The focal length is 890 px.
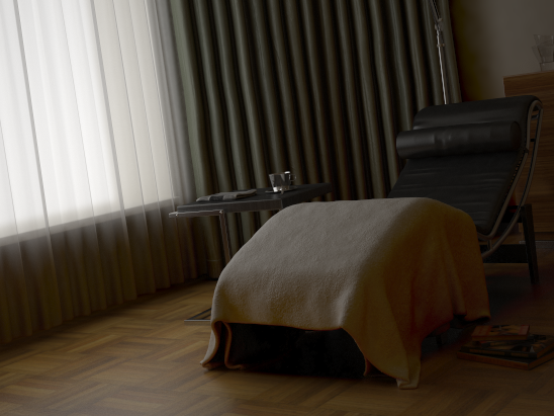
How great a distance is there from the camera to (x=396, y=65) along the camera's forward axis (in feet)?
16.1

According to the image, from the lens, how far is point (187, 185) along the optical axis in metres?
4.82

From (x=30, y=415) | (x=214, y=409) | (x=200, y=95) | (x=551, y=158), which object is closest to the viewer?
(x=214, y=409)

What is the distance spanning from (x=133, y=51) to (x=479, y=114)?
176cm

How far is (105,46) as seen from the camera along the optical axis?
14.5 ft

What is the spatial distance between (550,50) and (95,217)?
242 cm

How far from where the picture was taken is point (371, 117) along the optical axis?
4.93m

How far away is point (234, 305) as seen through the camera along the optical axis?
3040 mm

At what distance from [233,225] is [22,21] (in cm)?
153

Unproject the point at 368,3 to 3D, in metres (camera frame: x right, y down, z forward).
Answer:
(0.50, -1.13, 4.88)

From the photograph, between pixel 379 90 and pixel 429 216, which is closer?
pixel 429 216

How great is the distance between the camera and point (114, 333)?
12.9 feet

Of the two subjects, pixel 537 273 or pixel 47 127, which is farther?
pixel 47 127

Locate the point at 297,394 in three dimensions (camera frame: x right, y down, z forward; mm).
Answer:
(65, 575, 2793)

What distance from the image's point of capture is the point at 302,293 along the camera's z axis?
2.87 m

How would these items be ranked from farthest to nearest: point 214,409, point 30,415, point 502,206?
1. point 502,206
2. point 30,415
3. point 214,409

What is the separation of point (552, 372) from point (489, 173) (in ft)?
4.29

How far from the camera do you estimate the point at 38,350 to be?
12.5ft

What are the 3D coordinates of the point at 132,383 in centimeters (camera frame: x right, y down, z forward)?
(-50, 61, 315)

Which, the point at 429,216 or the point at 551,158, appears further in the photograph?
the point at 551,158

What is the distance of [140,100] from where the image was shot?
454 centimetres

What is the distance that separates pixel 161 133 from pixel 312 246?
73.7 inches

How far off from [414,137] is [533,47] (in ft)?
3.18
